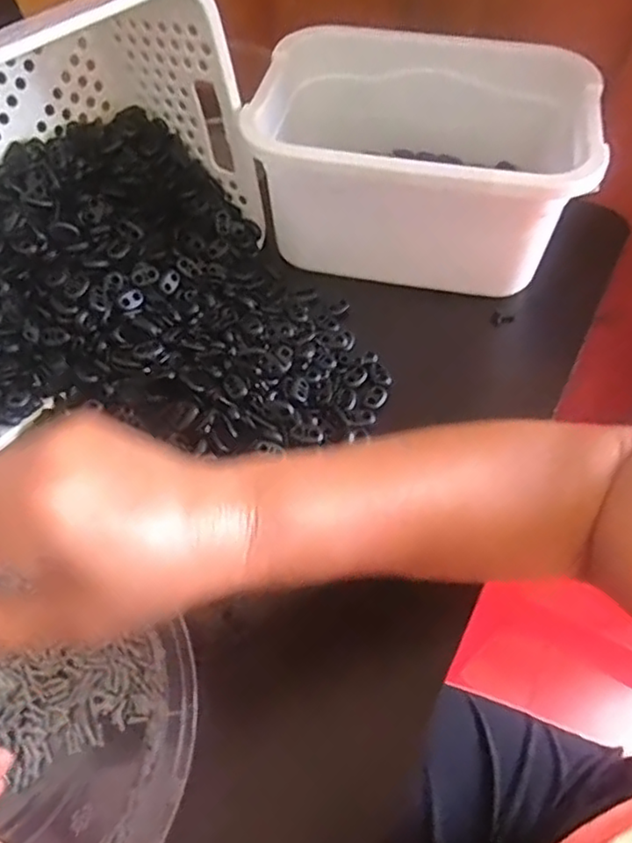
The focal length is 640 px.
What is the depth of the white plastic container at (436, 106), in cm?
51.3
